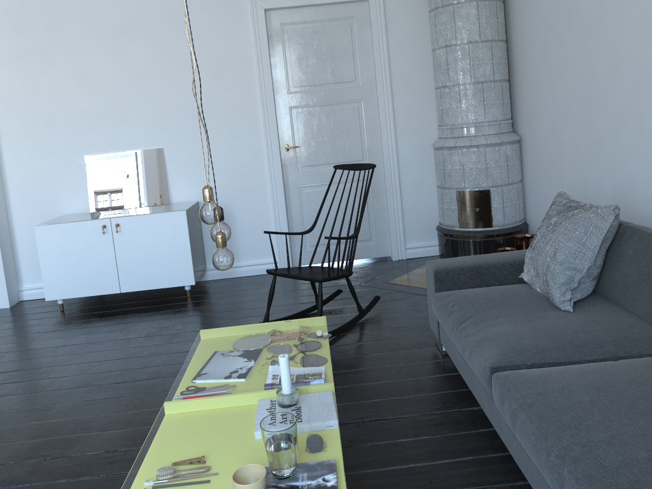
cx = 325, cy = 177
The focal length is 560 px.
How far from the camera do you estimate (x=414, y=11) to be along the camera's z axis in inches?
195

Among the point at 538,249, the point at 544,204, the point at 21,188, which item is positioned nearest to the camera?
the point at 538,249

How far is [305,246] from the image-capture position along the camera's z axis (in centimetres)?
518

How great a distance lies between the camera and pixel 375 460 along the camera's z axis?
2.17 meters

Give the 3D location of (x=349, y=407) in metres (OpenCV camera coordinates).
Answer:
(0.11, 1.06, 2.59)

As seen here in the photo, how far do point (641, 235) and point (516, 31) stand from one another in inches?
97.8

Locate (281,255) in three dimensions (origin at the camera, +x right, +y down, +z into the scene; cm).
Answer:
(-41, 70, 510)

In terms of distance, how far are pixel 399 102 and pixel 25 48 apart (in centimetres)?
330

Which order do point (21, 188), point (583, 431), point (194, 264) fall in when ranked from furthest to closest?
1. point (194, 264)
2. point (21, 188)
3. point (583, 431)

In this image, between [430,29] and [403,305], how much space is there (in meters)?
2.28

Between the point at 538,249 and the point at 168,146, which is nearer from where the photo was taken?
the point at 538,249

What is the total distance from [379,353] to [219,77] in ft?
9.43

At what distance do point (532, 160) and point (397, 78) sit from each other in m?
1.38

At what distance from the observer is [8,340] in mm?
4004

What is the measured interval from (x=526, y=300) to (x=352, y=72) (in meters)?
2.92

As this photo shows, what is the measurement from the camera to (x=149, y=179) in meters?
4.98

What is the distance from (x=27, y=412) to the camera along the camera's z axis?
9.43 feet

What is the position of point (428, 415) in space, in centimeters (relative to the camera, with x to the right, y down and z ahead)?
(45, 104, 246)

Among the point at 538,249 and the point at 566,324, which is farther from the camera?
the point at 538,249

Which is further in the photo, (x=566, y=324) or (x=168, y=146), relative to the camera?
(x=168, y=146)

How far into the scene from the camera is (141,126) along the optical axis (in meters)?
4.96

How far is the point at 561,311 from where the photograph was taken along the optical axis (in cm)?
248

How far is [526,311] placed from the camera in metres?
2.54
